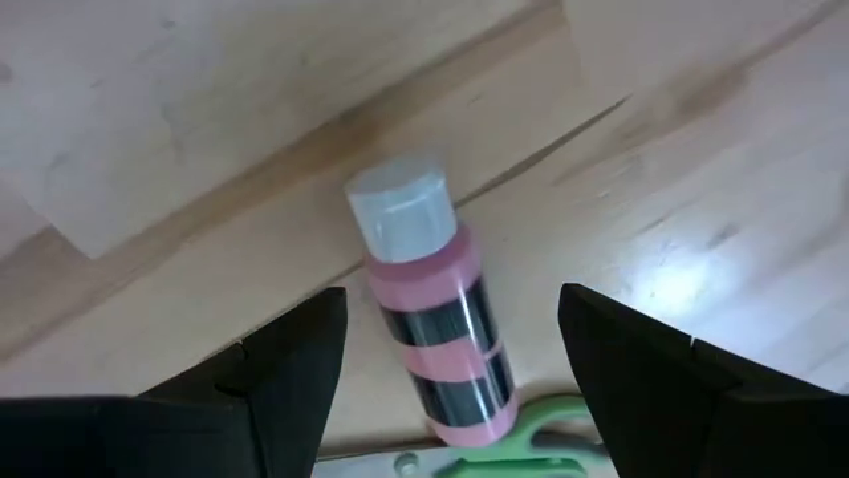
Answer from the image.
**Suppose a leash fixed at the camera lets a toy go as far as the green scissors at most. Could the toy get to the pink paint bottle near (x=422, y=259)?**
yes

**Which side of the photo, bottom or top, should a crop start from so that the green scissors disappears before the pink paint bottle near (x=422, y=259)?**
bottom

